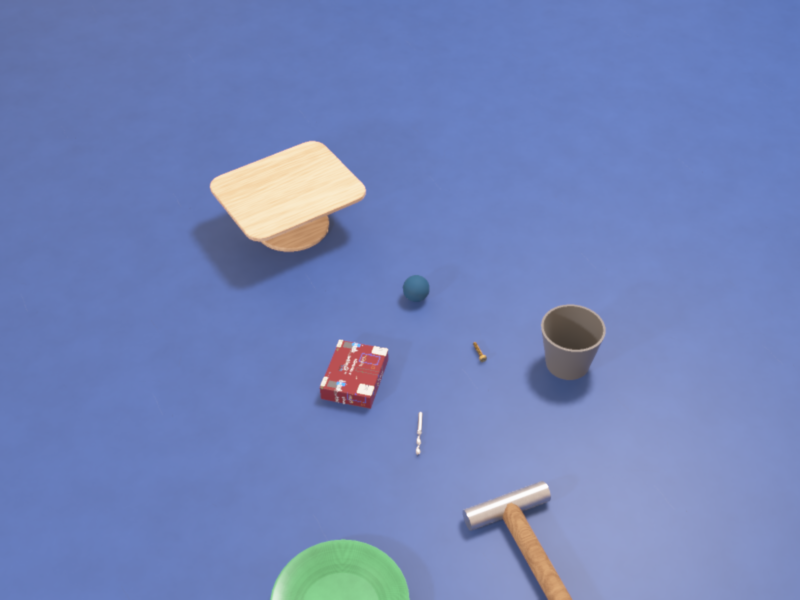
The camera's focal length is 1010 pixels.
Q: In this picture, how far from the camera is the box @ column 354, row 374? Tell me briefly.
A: It's about 4.6 feet away.
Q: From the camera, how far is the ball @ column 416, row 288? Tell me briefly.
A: About 4.9 feet from the camera.
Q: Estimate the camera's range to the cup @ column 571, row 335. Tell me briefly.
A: Maybe 4.8 feet.
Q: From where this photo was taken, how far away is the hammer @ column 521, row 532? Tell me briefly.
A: Roughly 4.0 feet.
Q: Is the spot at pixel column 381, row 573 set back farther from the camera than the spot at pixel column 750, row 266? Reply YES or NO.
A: NO.
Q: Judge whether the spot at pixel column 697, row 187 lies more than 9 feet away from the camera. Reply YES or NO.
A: NO.
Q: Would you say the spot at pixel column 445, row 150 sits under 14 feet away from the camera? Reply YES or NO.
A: YES.
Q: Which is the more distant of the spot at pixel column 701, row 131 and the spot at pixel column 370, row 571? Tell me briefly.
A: The spot at pixel column 701, row 131 is further.
